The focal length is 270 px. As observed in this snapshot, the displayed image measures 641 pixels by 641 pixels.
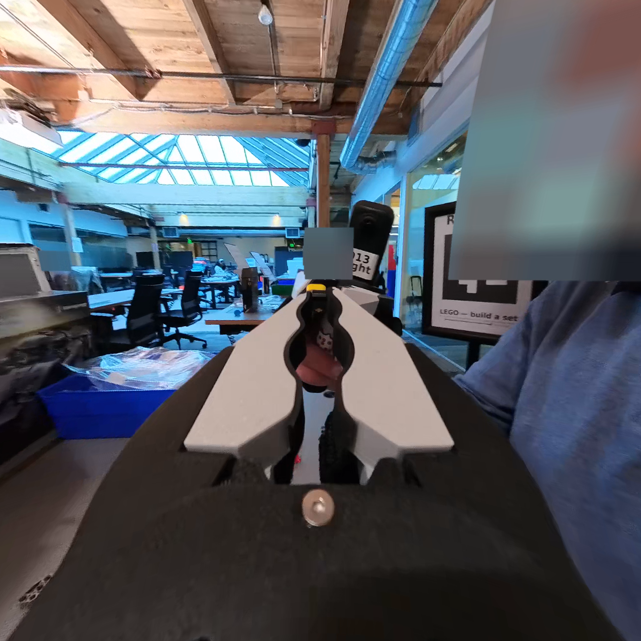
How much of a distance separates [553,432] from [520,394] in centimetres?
6.7

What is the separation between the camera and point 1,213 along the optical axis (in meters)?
4.907

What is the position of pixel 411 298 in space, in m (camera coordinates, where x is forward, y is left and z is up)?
(4.290, -1.451, 0.343)

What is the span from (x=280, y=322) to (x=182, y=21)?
421.5 centimetres

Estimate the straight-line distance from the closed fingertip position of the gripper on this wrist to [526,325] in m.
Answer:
0.376

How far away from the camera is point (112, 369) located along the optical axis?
1.748ft

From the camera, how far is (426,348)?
3509mm

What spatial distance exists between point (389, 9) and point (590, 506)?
3.986 meters

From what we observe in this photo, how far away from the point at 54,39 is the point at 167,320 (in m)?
3.228

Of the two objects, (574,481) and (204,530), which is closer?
(204,530)

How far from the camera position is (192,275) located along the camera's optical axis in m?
3.199

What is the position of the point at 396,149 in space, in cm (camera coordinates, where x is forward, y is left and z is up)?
(445.3, -126.3, 283.9)

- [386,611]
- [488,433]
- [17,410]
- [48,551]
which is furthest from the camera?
[17,410]

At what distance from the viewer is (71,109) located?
3.543 metres

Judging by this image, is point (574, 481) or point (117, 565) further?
point (574, 481)

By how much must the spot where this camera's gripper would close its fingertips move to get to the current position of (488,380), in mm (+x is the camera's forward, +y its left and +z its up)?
(254, -253, -106)

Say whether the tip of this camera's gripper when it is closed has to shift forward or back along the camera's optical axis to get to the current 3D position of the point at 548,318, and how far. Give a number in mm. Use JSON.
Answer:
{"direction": "forward", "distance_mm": 207}

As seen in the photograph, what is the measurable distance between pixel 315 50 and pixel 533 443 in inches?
168.62

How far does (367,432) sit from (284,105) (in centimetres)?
478.5

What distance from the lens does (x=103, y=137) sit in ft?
16.141

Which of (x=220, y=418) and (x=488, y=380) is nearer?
(x=220, y=418)

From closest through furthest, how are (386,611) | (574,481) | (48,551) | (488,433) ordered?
(386,611)
(488,433)
(574,481)
(48,551)

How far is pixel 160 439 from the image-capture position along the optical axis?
0.065 meters

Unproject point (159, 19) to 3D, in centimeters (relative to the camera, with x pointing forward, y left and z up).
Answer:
(268.5, 160.5, 300.2)

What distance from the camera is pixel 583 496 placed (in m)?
0.239

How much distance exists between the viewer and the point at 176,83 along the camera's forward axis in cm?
353.3

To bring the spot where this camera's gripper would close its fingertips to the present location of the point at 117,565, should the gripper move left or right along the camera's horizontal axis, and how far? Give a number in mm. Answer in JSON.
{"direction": "left", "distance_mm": 32}
